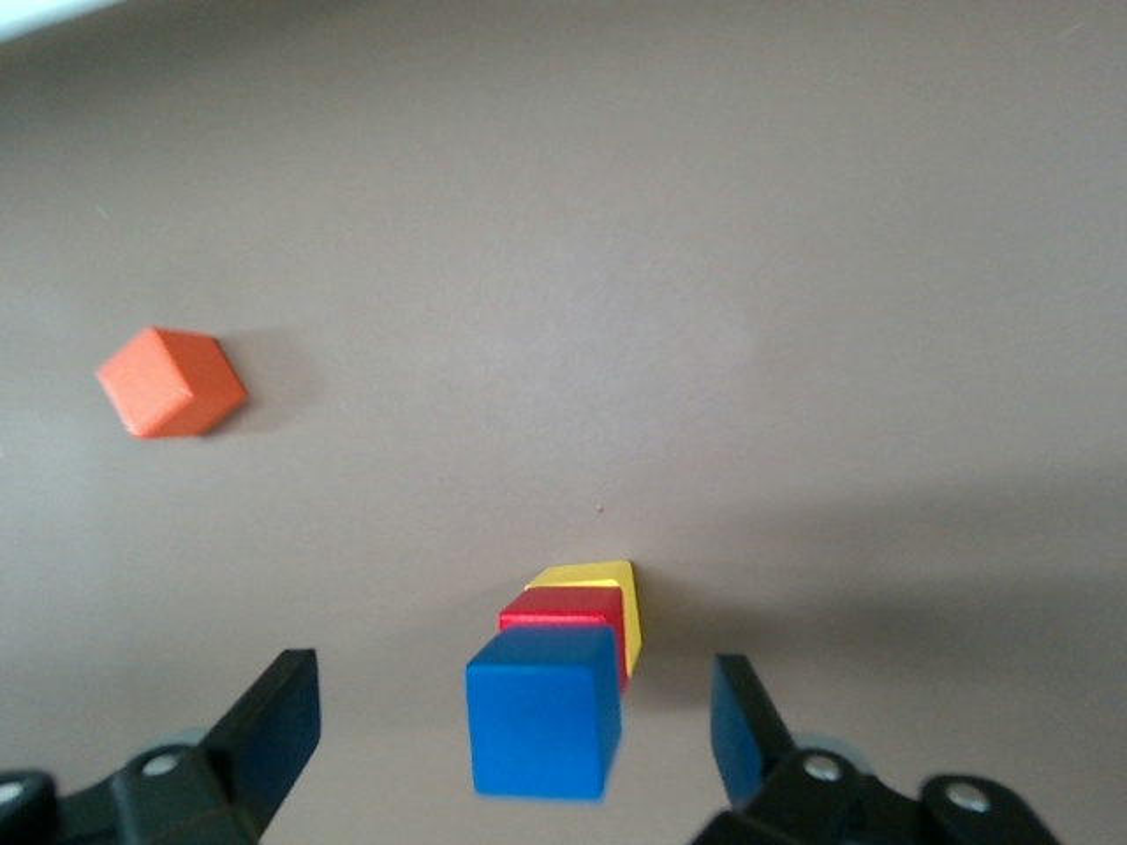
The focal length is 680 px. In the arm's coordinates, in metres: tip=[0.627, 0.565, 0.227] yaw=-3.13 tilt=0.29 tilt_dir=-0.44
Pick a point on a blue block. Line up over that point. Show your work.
Blue block: at (541, 685)
Where the gripper would land: (651, 534)
Offset right in the picture ≈ -0.017 m
Offset up in the picture ≈ -0.029 m
Picture right, in the arm's axes = (cos(yaw), sin(yaw)) = (cos(-3.13), sin(-3.13)) = (-1.000, -0.012)
Picture up, in the arm's axes = (-sin(yaw), cos(yaw)) = (0.012, -1.000)
Move = offset right × picture right + offset up × picture up = -0.017 × (-1.000, -0.012) + (-0.029) × (0.012, -1.000) = (0.017, 0.029) m
Target = tip + move = (0.627, 0.565) + (0.017, 0.029) = (0.644, 0.594) m
Length of the move = √(0.017² + 0.029²) = 0.034 m
Lined up already (within 0.02 m)? 0.034 ≥ 0.02, so no
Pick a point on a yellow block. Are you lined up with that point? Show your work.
Yellow block: at (611, 573)
Where the gripper would land: (651, 534)
Offset right in the picture ≈ -0.018 m
Offset up in the picture ≈ -0.017 m
Picture right, in the arm's axes = (cos(yaw), sin(yaw)) = (cos(-3.13), sin(-3.13)) = (-1.000, -0.012)
Picture up, in the arm's axes = (-sin(yaw), cos(yaw)) = (0.012, -1.000)
Move = offset right × picture right + offset up × picture up = -0.018 × (-1.000, -0.012) + (-0.017) × (0.012, -1.000) = (0.018, 0.017) m
Target = tip + move = (0.627, 0.565) + (0.018, 0.017) = (0.645, 0.582) m
Length of the move = √(0.018² + 0.017²) = 0.025 m
Lined up (within 0.02 m)? 0.025 ≥ 0.02, so no
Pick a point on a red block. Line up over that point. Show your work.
Red block: at (541, 606)
Where the gripper would land: (651, 534)
Offset right in the picture ≈ -0.038 m
Offset up in the picture ≈ -0.020 m
Picture right, in the arm's axes = (cos(yaw), sin(yaw)) = (cos(-3.13), sin(-3.13)) = (-1.000, -0.012)
Picture up, in the arm's axes = (-sin(yaw), cos(yaw)) = (0.012, -1.000)
Move = offset right × picture right + offset up × picture up = -0.038 × (-1.000, -0.012) + (-0.020) × (0.012, -1.000) = (0.038, 0.020) m
Target = tip + move = (0.627, 0.565) + (0.038, 0.020) = (0.665, 0.585) m
Length of the move = √(0.038² + 0.020²) = 0.043 m
Lined up already (within 0.02 m)? 0.043 ≥ 0.02, so no
